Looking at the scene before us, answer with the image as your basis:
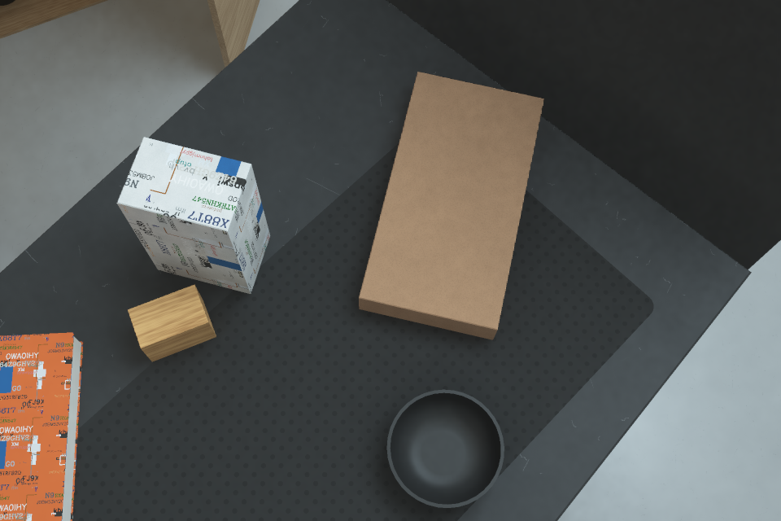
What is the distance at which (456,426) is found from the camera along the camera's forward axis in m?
0.860

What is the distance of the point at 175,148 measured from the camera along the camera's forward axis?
0.780 meters

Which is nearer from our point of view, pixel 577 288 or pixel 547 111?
pixel 577 288

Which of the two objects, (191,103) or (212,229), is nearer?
(212,229)

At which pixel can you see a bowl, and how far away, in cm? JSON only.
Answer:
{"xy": [445, 448], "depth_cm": 85.3}

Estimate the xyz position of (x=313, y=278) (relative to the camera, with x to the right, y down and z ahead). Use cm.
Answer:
(-7.5, 1.7, 91.2)

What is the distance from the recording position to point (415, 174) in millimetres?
915

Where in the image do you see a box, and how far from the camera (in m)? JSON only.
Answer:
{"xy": [452, 206], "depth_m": 0.904}

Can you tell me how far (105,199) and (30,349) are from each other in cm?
17.1

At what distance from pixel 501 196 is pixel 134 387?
0.390 metres

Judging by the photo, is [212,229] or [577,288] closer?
[212,229]

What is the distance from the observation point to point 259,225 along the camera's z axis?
865 millimetres

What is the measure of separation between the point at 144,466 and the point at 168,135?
33.5cm

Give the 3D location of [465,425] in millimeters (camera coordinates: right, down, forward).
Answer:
(69, 151, 858)

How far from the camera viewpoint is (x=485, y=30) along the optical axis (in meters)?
1.125

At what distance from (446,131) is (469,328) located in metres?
0.200

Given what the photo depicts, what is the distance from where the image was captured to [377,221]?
0.935 metres

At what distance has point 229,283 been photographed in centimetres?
89.0

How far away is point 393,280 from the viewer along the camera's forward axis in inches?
34.48
